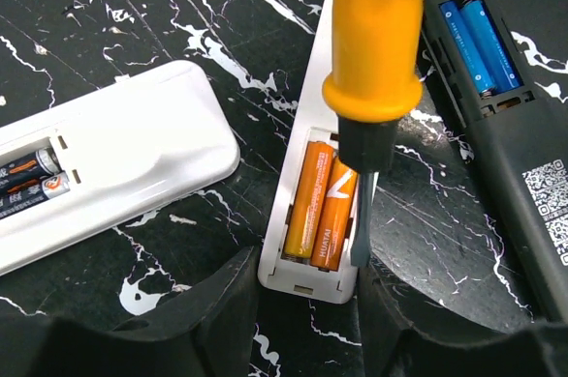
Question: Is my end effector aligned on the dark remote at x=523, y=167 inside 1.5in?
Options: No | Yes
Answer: No

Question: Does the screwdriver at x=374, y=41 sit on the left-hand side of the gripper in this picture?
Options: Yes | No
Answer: No

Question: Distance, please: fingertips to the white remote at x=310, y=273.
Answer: 1.1cm

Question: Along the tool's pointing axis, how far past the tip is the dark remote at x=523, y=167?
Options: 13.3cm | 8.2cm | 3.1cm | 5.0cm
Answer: 3.1cm

